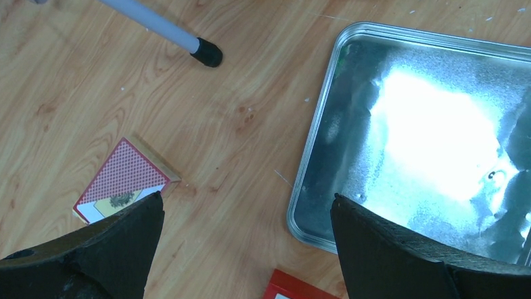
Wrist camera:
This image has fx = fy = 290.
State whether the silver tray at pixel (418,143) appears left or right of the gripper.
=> Right, I think.
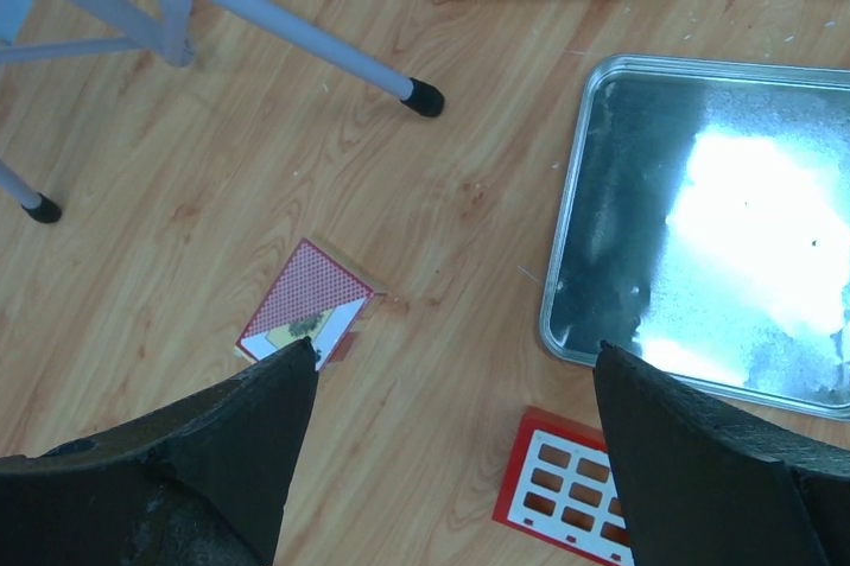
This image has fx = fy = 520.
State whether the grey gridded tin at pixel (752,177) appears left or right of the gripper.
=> Right, I think.
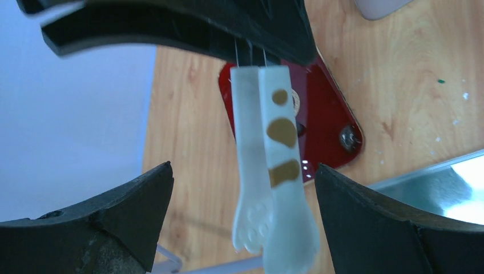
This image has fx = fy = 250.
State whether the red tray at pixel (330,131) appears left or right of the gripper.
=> Right, I think.
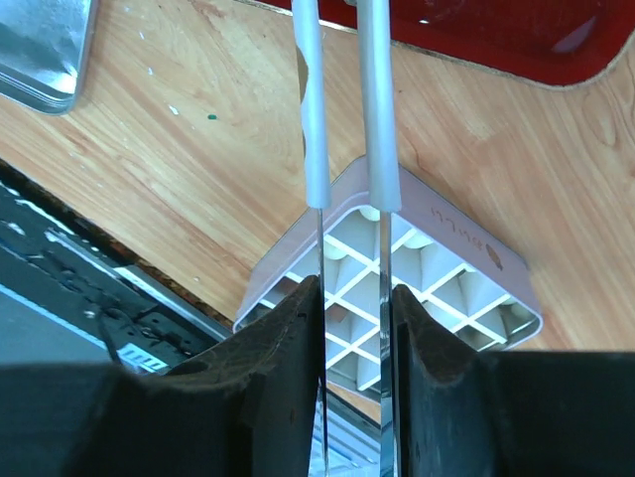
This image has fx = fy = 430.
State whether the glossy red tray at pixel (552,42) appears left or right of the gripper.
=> Right, I think.
